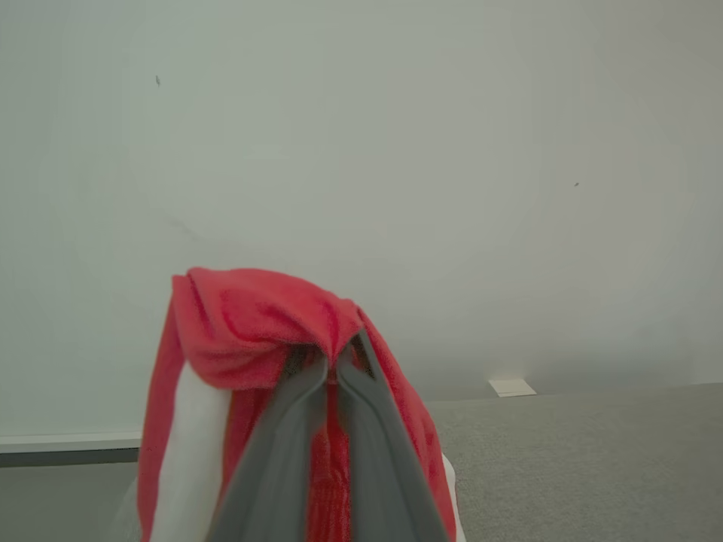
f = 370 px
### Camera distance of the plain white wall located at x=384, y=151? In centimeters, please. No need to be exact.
43 centimeters

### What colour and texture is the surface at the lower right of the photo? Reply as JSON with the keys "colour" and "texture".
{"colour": "grey", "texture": "speckled"}

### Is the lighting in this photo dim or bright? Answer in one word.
Dim

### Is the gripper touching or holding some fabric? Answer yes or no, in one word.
Yes

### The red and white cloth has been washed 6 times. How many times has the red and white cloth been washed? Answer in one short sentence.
The red and white cloth has been washed 6 times.

